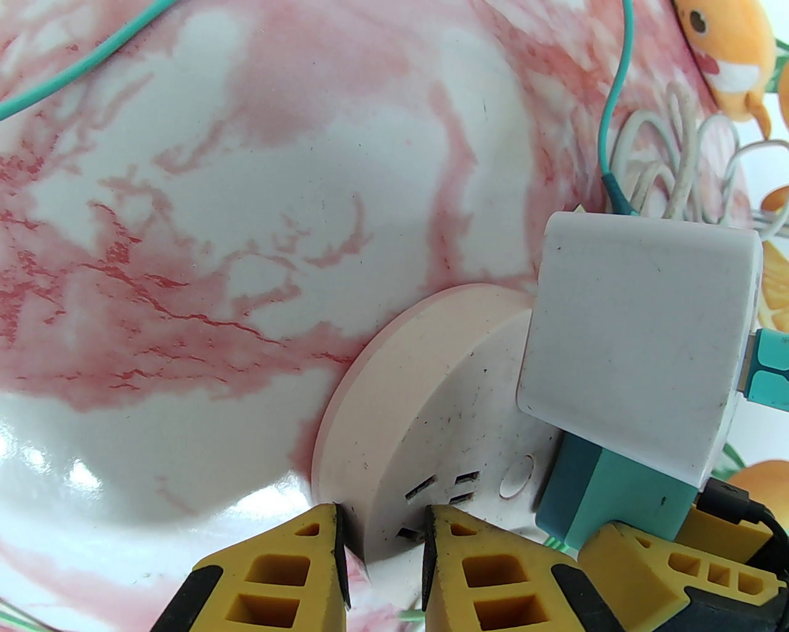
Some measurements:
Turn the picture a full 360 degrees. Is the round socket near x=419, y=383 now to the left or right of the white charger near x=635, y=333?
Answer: left
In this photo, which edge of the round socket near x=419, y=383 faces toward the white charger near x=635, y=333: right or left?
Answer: right
